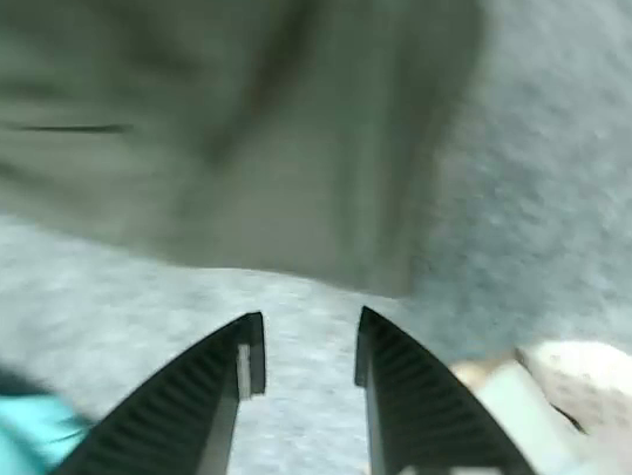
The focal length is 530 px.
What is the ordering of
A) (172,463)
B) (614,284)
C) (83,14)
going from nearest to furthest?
(172,463)
(83,14)
(614,284)

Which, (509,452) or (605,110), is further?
(605,110)

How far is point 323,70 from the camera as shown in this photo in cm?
14.3

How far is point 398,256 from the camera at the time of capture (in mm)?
171

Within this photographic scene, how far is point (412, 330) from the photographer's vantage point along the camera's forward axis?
7.19 inches

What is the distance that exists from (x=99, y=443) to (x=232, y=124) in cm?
9.1

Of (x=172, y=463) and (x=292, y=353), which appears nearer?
(x=172, y=463)

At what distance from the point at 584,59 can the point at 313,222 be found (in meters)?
0.097

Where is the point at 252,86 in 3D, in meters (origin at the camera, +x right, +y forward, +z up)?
(-0.017, 0.143, 0.041)

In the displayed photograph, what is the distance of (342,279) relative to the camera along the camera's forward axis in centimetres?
17.1

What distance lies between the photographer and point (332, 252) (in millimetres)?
167

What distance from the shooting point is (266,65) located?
141mm

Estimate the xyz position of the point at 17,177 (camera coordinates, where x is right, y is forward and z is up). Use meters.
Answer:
(-0.086, 0.150, 0.017)

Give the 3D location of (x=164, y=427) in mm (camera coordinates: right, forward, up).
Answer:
(-26, 91, -33)

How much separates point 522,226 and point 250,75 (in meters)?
0.100

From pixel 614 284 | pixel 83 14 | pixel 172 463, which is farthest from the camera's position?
pixel 614 284

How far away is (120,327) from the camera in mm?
179

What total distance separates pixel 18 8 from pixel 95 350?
0.110m

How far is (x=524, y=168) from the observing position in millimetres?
181

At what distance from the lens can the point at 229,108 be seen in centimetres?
14.6

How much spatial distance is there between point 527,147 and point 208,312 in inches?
4.67

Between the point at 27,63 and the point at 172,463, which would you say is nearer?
the point at 172,463

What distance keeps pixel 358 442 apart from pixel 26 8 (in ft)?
0.565
